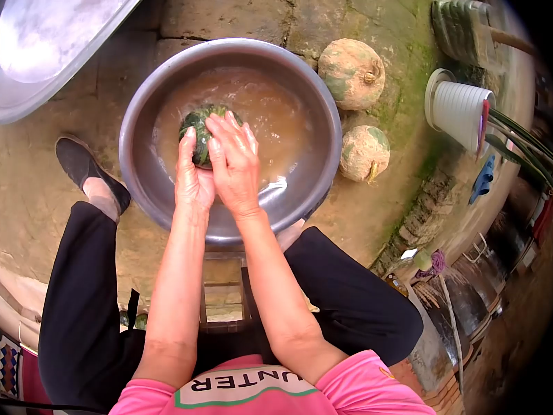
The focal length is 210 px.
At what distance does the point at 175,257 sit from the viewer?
0.904 ft

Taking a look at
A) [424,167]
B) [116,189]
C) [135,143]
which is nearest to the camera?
[135,143]

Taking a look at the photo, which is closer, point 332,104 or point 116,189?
point 332,104

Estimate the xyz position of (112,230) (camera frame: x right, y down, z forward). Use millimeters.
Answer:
(-290, 46, 294)

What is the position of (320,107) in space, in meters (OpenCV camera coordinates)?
(0.079, -0.170, 0.332)

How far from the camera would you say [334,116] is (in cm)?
32.9

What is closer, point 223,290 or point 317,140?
point 317,140

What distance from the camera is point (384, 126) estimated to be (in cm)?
49.9

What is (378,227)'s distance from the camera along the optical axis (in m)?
0.78

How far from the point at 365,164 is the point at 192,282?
421mm

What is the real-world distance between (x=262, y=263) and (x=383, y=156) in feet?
1.20

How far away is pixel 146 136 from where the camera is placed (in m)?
0.30

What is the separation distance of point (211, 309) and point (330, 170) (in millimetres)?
763

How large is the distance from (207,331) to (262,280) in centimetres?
24.1

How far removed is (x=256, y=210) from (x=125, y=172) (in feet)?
0.73

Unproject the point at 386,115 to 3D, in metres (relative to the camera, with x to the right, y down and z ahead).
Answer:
(0.304, -0.241, 0.477)

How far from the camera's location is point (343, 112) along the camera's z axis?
45.0 centimetres

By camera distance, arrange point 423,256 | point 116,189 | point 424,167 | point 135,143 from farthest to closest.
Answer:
point 423,256 → point 424,167 → point 116,189 → point 135,143

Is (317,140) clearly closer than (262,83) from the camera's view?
No

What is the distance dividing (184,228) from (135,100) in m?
0.20

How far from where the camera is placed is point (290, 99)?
362 millimetres

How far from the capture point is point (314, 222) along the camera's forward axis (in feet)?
2.11

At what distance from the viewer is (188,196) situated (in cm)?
29.6
